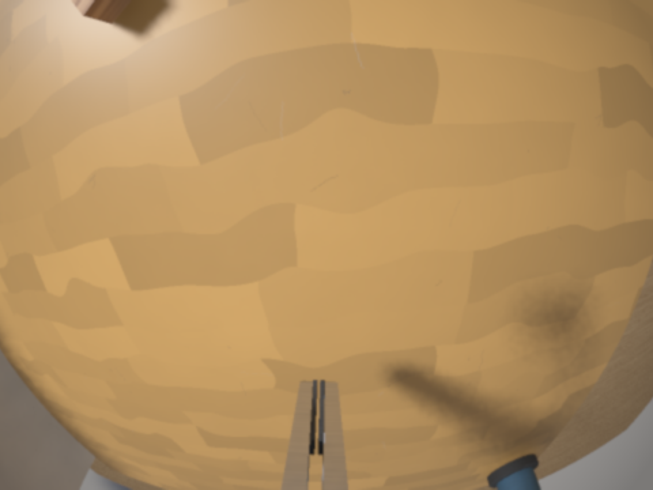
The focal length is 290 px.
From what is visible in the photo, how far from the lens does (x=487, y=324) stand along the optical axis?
6.58 inches

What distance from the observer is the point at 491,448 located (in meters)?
0.254

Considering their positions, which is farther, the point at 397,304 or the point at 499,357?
the point at 499,357

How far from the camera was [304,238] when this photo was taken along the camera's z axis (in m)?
0.144

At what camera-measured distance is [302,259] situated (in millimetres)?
149

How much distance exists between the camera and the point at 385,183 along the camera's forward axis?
0.433 ft

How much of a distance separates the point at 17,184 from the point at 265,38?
8.80 inches

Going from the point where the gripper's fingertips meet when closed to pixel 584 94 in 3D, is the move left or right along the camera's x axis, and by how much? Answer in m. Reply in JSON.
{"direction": "right", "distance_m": 0.155}

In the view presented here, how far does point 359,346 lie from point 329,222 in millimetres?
84

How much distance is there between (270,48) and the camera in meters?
0.107

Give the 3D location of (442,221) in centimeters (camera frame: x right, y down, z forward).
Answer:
(6.0, -1.2, 13.9)

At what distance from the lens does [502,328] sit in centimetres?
16.9

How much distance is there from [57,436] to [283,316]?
2.374 ft

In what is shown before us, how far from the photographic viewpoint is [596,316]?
0.554ft

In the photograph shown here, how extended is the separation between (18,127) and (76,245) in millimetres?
109

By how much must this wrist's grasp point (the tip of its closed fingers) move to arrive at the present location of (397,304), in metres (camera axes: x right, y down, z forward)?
(0.045, -0.034, 0.035)

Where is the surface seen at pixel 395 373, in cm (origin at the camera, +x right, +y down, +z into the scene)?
(4.9, 9.0, 18.5)

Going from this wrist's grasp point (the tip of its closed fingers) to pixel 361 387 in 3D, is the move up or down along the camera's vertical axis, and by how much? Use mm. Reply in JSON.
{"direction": "down", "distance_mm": 35}

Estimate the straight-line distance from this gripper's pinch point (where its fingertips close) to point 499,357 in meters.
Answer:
0.149

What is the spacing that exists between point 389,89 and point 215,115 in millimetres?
81

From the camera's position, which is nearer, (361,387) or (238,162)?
(238,162)

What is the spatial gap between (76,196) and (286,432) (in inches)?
9.95

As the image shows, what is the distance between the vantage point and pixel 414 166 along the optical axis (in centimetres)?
12.8

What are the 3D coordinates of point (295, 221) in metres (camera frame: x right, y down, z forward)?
(-0.015, -0.012, 0.141)
